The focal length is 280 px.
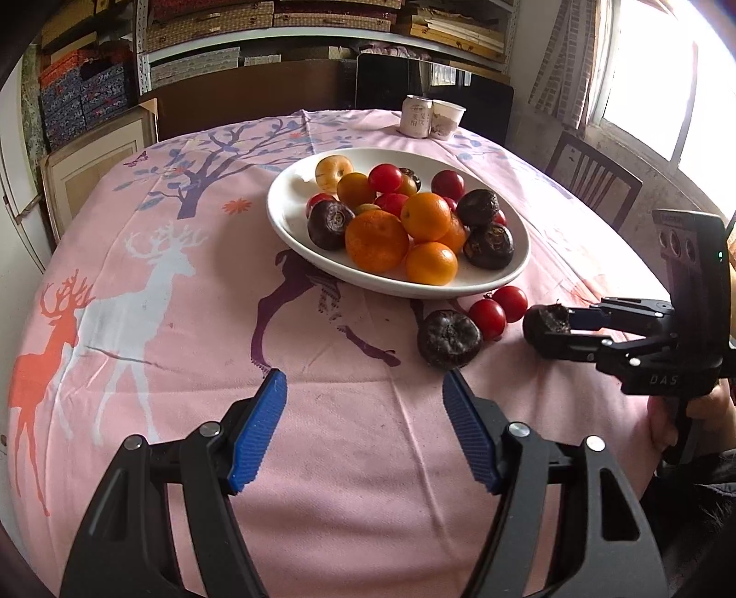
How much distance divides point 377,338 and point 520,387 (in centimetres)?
10.7

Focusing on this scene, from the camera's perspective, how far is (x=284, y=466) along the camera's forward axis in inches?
4.99

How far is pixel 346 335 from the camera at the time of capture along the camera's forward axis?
0.189m

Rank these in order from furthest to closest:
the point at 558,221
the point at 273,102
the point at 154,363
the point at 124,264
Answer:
1. the point at 273,102
2. the point at 558,221
3. the point at 124,264
4. the point at 154,363

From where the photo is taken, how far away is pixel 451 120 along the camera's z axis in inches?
19.22

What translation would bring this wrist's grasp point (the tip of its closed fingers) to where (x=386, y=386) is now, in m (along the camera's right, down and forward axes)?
(0.013, 0.016, 0.036)

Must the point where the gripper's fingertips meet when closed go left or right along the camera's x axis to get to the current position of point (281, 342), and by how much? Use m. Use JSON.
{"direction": "left", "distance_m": 0.054}

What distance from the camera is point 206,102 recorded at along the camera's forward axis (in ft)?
2.641

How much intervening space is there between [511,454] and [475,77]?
165.4 cm

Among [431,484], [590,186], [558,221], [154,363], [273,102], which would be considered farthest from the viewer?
[273,102]

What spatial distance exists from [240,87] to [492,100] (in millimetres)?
1276

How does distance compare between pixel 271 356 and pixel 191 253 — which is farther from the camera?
pixel 191 253

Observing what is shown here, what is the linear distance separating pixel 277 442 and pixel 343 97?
1323mm

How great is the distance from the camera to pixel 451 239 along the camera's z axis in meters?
0.216

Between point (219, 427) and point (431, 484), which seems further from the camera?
point (431, 484)

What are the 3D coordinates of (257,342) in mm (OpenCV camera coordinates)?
(-71, 26, 177)

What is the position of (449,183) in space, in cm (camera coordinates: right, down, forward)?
(9.5, -13.4, 28.7)

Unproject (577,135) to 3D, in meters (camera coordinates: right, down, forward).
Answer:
(1.115, -0.875, 0.966)

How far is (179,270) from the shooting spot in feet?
0.683

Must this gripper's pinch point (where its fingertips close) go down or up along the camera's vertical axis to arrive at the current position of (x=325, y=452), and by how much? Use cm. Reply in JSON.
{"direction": "down", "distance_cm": 4.5}

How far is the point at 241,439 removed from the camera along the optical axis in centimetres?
7.1

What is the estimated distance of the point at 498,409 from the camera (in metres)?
0.085

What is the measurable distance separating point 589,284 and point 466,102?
1377mm

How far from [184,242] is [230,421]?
0.737ft

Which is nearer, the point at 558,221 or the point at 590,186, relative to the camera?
the point at 558,221

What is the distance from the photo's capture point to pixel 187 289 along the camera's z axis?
0.646ft

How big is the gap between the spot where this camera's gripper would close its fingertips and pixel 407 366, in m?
0.054
